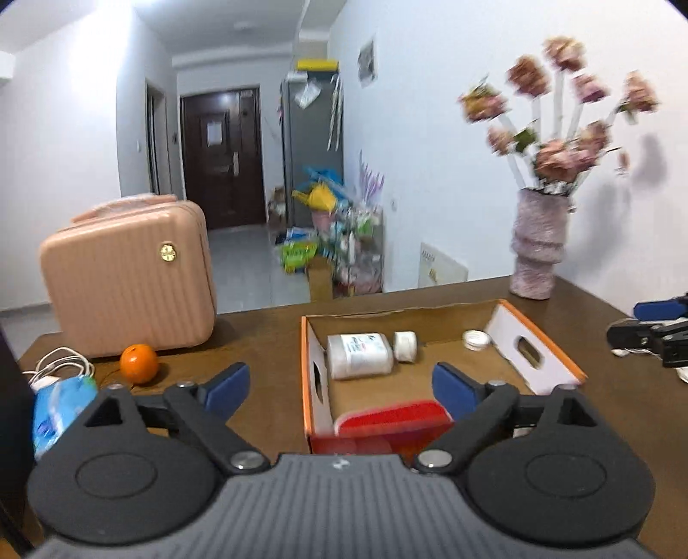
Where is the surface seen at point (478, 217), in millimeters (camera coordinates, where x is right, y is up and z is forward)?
(529, 270, 1161)

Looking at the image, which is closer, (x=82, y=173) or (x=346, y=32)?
(x=82, y=173)

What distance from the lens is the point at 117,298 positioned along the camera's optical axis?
412mm

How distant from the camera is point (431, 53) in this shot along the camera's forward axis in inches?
46.36

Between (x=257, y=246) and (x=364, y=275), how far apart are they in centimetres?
190.9

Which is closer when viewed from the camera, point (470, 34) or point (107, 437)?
point (107, 437)

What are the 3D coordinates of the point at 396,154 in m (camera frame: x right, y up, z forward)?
(0.319, 0.791, 1.792)

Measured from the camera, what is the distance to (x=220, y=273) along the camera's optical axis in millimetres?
2952

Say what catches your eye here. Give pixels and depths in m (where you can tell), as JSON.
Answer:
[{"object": "blue-white tissue pack", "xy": [60, 408]}, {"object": "white cable", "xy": [60, 365]}, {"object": "pink suitcase", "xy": [129, 279], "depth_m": 0.408}, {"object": "small white jar", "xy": [477, 339], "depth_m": 0.480}, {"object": "red box", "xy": [393, 423]}]

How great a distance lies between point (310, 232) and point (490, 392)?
2.910m

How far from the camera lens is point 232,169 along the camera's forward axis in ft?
13.865

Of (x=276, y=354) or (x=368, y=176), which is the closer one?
(x=276, y=354)

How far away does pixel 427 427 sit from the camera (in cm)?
27.0

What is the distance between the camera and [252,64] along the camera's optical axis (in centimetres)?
362.9

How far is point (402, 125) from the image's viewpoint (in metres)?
1.635

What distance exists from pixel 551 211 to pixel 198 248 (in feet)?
2.157

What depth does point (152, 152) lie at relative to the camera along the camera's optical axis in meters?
2.942

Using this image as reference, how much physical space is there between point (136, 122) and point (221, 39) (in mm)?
1727
